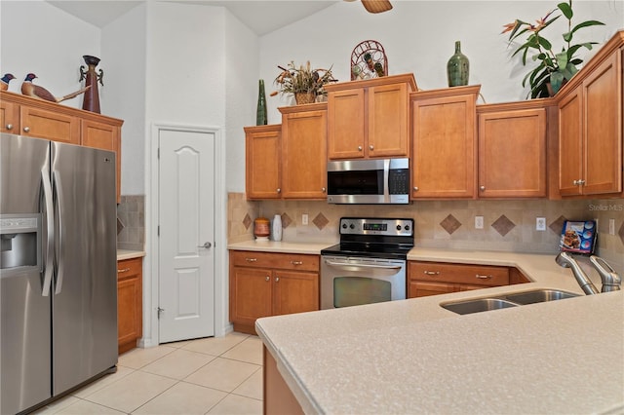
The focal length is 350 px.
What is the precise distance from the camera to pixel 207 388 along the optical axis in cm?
246

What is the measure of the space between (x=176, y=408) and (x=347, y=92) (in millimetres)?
2769

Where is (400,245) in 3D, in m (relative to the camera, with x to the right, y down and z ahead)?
(0.84, 0.37, 3.33)

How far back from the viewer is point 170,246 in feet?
10.7

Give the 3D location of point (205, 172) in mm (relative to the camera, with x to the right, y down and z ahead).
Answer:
(-1029, -334, 3373)

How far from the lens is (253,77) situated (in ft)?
12.9

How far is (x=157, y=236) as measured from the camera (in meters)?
3.20

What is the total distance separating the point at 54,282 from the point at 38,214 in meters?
0.44

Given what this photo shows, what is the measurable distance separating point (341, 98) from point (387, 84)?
1.39 feet

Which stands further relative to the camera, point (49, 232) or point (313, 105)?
point (313, 105)

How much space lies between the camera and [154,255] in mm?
3186

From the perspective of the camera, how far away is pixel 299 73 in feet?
11.7

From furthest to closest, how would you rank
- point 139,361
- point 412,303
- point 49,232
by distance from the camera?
point 139,361 → point 49,232 → point 412,303

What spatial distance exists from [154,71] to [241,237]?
1.78m

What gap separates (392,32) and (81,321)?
11.9ft

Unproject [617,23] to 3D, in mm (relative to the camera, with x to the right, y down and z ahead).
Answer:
(1863, -1120, 2133)

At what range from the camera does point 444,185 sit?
2.95m

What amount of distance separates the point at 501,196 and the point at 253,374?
95.1 inches

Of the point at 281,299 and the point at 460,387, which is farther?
the point at 281,299

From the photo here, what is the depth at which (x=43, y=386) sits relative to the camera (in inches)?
85.1

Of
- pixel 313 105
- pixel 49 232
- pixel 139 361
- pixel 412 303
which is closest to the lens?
pixel 412 303

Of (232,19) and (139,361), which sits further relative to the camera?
(232,19)

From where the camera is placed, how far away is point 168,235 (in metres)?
3.24
